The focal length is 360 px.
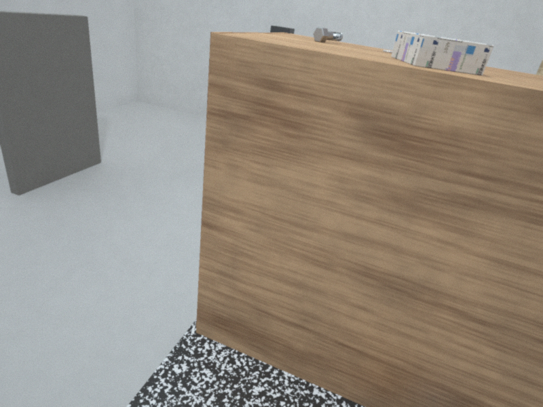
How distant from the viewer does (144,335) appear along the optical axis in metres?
1.454

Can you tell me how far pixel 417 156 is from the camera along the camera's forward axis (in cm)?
37.8

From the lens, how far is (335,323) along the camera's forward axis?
19.87 inches

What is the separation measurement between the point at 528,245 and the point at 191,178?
258.1 cm

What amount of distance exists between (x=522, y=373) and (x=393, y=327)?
0.150m

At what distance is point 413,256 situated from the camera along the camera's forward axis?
0.423 meters

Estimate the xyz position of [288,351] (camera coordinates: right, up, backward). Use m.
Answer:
(0.027, -0.227, -0.560)

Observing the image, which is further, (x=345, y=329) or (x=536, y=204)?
(x=345, y=329)

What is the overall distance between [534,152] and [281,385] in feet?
1.498

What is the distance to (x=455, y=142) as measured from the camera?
1.178ft

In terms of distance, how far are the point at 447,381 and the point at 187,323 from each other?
4.082 ft

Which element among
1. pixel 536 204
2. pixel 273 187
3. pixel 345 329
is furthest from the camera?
pixel 345 329

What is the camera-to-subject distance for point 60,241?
6.258 ft

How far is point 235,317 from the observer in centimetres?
57.5

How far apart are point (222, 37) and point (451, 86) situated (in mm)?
244

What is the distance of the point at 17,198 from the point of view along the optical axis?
2215 mm

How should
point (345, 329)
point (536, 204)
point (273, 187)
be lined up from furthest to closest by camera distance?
1. point (345, 329)
2. point (273, 187)
3. point (536, 204)

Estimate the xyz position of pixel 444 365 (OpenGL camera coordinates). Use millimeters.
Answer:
(222, -208, -466)

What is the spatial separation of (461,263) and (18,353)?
1.520 meters

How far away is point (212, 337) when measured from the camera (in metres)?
0.615

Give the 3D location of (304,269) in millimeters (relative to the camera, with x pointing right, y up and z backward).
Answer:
(44, -89, -488)

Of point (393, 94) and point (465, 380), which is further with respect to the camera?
point (465, 380)
